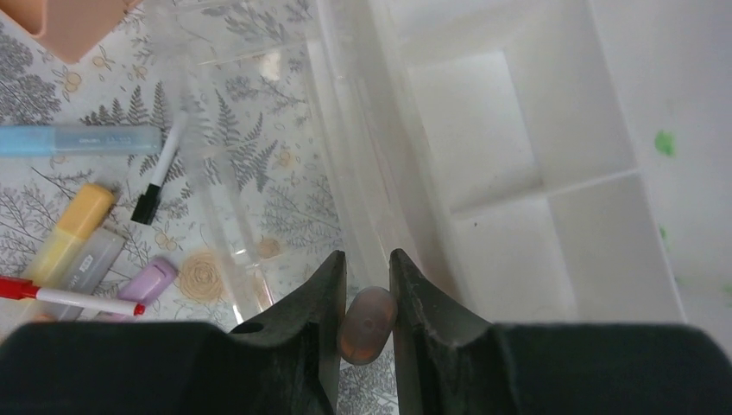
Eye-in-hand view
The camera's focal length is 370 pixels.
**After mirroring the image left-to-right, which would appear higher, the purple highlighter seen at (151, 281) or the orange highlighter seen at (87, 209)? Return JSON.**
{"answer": "the orange highlighter"}

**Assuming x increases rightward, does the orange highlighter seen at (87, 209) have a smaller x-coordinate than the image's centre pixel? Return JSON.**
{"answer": "yes"}

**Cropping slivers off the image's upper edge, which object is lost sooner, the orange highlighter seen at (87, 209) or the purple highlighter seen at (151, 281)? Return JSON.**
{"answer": "the orange highlighter"}

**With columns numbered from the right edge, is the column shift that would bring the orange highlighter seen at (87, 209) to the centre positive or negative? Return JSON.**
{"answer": "negative"}

